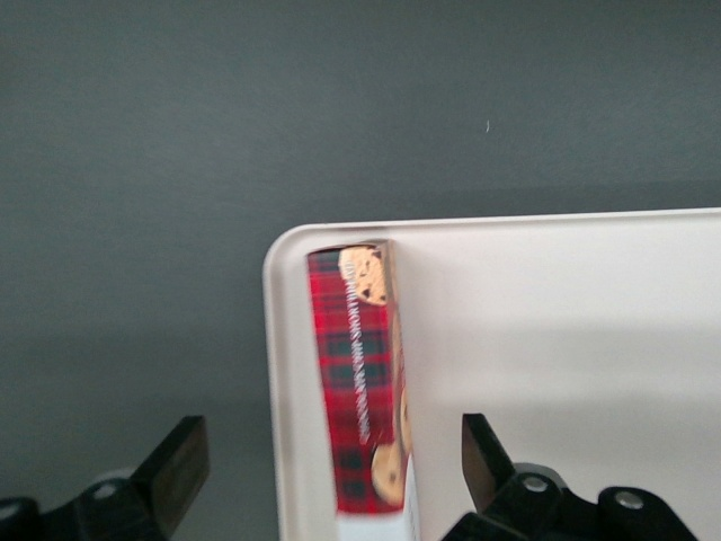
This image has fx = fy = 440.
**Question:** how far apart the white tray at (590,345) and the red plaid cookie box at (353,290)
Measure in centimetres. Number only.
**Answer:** 16.8

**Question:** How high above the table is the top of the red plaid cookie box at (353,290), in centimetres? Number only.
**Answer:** 8.3

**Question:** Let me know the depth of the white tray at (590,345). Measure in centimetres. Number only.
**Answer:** 27.2

